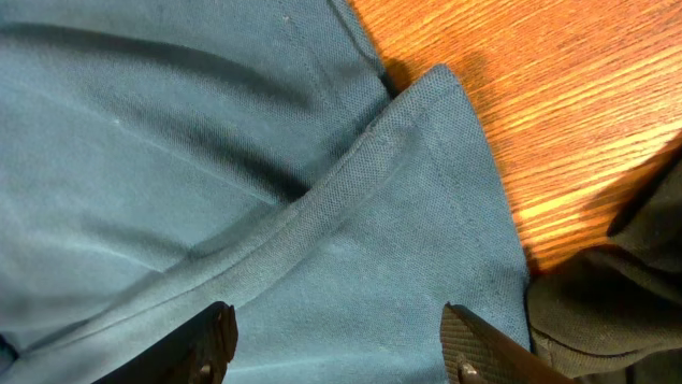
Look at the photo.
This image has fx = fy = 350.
(1) the depth at the spot at pixel (29, 66) (m)? Format: JSON
Solution: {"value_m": 0.199}
(2) What's nearer the camera in this picture, the spot at pixel (403, 289) or the spot at pixel (619, 254)? Format: JSON
Solution: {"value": "spot at pixel (619, 254)"}
(3) Tell me the distance from the camera to the spot at pixel (260, 80). Answer in m. Format: JSON
Solution: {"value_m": 0.168}
(4) Looking at this photo, what's the depth of the spot at pixel (628, 368) (m)? Format: JSON
Solution: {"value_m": 0.148}
(5) What's the distance between the spot at pixel (403, 289) and the spot at pixel (628, 368) (m)? Format: JSON
Solution: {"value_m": 0.099}
(6) From this vantage point, how far off is the spot at pixel (204, 340) (m)? Format: JSON
Solution: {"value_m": 0.077}
